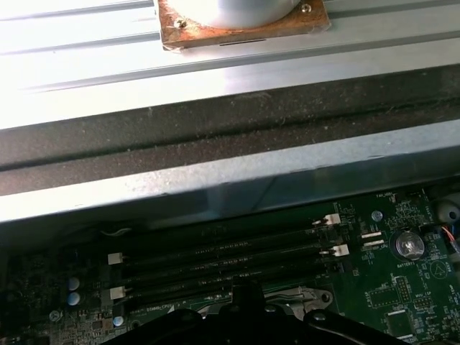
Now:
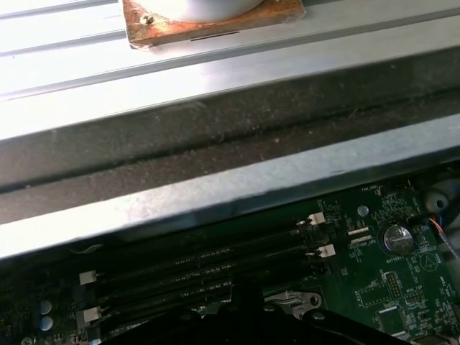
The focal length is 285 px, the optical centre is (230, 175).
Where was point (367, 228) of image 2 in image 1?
[380, 232]
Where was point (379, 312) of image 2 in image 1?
[387, 314]
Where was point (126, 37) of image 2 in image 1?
[159, 39]
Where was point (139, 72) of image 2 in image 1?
[169, 72]
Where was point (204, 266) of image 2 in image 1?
[222, 257]
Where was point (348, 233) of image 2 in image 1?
[362, 236]
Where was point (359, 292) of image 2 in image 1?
[369, 293]
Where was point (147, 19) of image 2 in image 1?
[181, 23]
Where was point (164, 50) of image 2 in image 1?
[194, 53]
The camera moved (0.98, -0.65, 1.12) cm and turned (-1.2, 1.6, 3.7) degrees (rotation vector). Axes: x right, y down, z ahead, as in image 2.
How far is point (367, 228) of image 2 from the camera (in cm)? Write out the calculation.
In image 1: (380, 232)
Lens distortion: small
Without the rotation = (380, 232) rotated by (1.2, -1.6, -3.7) degrees = (373, 216)
Parallax in y = 216 - 228 = -12 px
Pixels from centre = 216 - 175 = 41 px
Depth = (focal length * move down - pixels from centre * move ahead) / parallax = (285 * (-0.65) - 41 * 1.12) / (-12) = (-185.25 - 45.92) / (-12) = -231.17 / (-12) = 19.3 cm
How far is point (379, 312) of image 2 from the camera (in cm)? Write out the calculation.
In image 1: (387, 314)
Lens distortion: small
Without the rotation = (387, 314) rotated by (1.2, -1.6, -3.7) degrees = (384, 295)
Parallax in y = 295 - 312 = -17 px
Pixels from centre = 295 - 175 = 120 px
Depth = (focal length * move down - pixels from centre * move ahead) / parallax = (285 * (-0.65) - 120 * 1.12) / (-17) = (-185.25 - 134.4) / (-17) = -319.65 / (-17) = 18.8 cm
